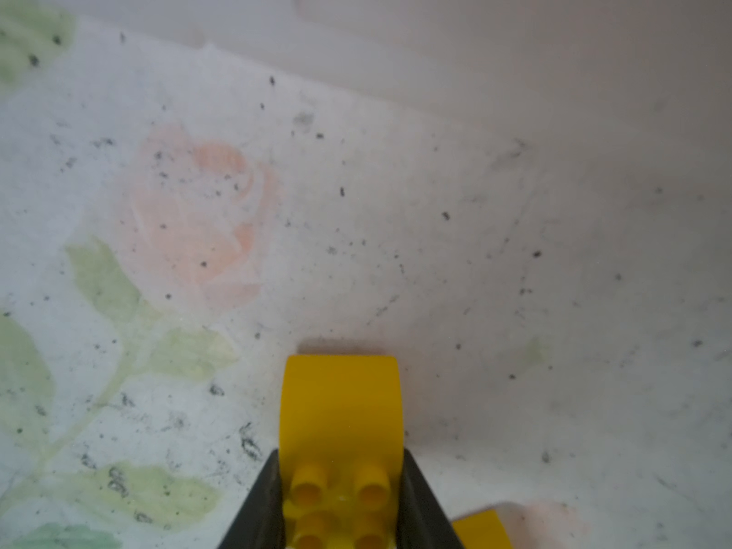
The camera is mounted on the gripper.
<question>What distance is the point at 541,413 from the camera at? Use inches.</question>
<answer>4.4</answer>
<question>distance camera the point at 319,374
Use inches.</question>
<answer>3.4</answer>
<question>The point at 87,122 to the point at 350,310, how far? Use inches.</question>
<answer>3.4</answer>
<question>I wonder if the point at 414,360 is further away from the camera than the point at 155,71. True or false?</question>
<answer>true</answer>
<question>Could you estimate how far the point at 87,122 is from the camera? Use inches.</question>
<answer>3.0</answer>
